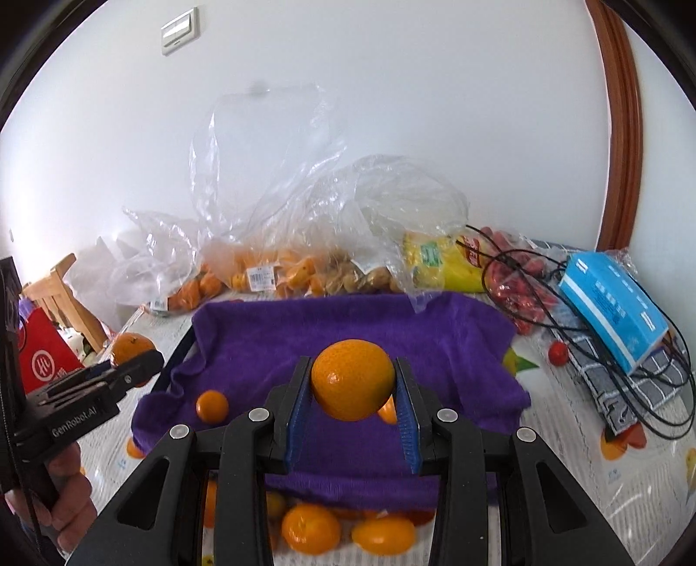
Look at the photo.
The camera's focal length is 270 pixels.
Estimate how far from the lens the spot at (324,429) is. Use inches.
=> 8.3
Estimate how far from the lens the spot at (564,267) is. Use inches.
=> 12.1
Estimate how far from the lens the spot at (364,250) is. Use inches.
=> 14.4
